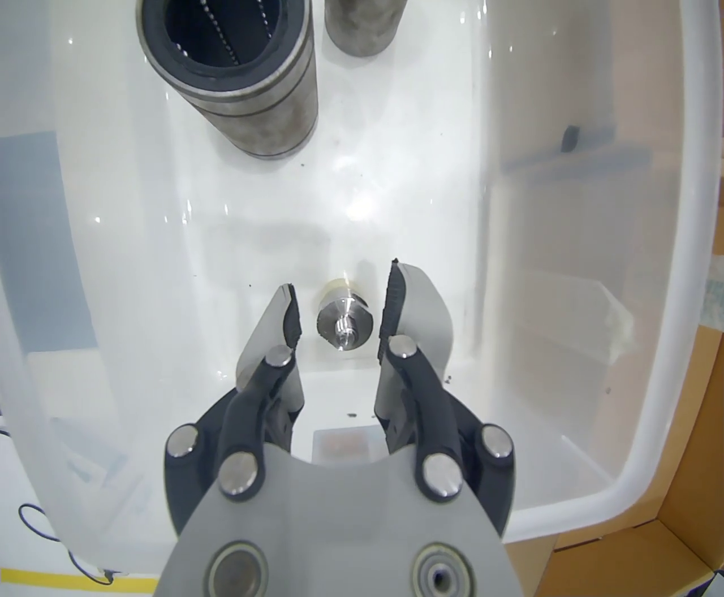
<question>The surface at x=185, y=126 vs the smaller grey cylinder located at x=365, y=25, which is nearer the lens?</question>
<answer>smaller grey cylinder located at x=365, y=25</answer>
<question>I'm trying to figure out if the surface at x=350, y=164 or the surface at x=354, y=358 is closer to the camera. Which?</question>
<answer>surface at x=350, y=164</answer>
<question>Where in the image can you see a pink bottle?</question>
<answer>No pink bottle visible</answer>
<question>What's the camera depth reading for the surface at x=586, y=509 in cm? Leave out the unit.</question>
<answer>8.8</answer>
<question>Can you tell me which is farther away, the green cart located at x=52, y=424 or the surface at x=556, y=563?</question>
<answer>No green cart in view</answer>
